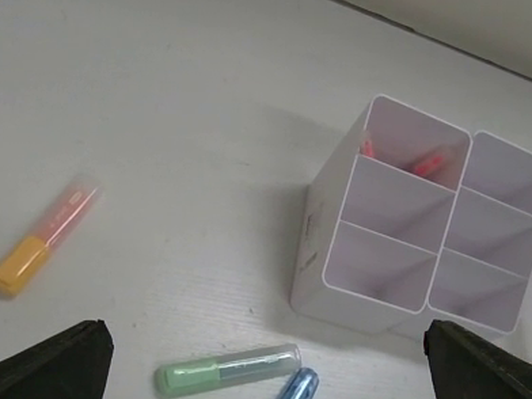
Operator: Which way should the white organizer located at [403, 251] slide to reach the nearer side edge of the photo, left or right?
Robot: right
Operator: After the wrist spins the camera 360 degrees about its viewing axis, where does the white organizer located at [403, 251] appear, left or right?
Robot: right
